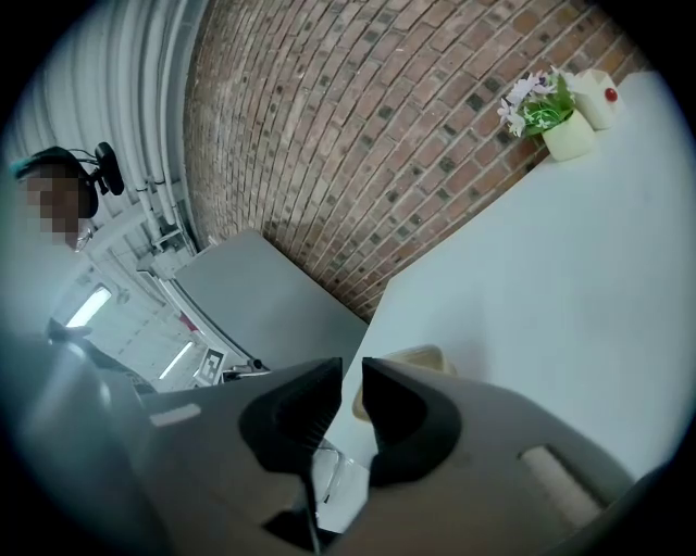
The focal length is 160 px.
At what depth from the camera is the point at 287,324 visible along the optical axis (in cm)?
67.2

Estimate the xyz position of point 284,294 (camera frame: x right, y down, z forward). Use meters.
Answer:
(-0.295, 0.080, 0.731)

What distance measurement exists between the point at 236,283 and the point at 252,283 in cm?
7.1

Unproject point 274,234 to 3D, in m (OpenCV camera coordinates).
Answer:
(-0.413, -0.246, 0.864)

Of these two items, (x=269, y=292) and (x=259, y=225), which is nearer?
(x=269, y=292)

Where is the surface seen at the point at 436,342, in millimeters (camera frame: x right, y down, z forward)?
(162, 119, 267)

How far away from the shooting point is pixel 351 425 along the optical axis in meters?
0.262

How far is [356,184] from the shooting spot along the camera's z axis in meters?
0.510

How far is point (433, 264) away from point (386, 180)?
29.4cm

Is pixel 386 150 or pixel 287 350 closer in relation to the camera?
pixel 386 150

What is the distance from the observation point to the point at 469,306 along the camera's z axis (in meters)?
0.253

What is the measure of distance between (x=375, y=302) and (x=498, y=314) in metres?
0.659

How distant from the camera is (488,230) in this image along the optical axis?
30.8 centimetres

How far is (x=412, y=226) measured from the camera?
0.516 metres

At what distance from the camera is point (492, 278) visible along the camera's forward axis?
24.0 centimetres

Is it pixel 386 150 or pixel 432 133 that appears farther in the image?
pixel 386 150

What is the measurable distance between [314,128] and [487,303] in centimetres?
67.4

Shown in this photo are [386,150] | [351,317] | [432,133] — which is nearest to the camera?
[432,133]

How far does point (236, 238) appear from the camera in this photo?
0.731 m

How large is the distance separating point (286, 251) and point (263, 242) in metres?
0.143

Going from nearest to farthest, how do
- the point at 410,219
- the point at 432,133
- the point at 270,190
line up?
the point at 432,133, the point at 410,219, the point at 270,190

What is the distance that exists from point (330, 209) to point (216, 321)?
24.67 inches

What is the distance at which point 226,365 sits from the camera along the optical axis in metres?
0.193
